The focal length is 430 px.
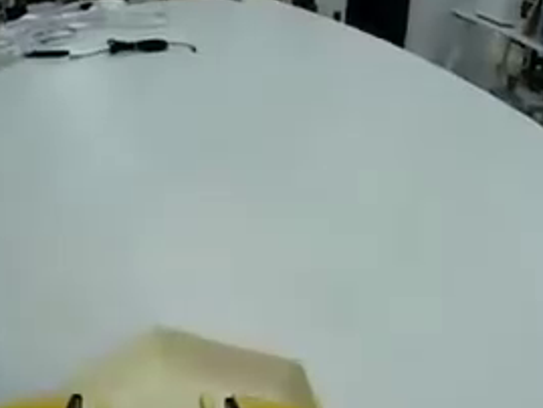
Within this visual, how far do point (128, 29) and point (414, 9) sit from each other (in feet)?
6.704

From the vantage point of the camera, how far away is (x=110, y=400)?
271 mm

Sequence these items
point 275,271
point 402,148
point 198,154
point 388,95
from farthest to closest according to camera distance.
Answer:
point 388,95, point 402,148, point 198,154, point 275,271

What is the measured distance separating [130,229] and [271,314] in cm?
17.6

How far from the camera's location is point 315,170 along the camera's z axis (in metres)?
0.564

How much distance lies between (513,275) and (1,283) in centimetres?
55.8

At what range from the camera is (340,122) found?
690 millimetres

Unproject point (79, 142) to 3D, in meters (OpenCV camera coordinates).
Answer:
(-0.272, -0.091, 0.564)

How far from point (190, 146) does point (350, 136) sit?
0.249 meters

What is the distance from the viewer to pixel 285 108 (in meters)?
0.713

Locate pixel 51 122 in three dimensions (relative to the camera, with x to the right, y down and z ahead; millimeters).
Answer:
(-346, -135, 608)

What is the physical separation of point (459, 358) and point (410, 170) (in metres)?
0.308

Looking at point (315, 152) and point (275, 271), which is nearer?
point (275, 271)

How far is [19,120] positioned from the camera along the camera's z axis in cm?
60.9

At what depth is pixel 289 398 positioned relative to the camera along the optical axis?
0.285 meters

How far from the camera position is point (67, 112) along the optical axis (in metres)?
0.642

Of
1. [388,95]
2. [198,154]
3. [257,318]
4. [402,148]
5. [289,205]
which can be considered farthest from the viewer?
[388,95]

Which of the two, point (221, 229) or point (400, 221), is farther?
point (400, 221)

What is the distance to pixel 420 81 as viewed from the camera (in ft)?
3.038

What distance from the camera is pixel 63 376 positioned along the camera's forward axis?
0.282m

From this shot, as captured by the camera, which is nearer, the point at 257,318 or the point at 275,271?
the point at 257,318

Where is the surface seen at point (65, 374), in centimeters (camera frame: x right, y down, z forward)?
(-15.4, 13.5, 28.5)

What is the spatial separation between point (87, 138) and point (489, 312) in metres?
0.567
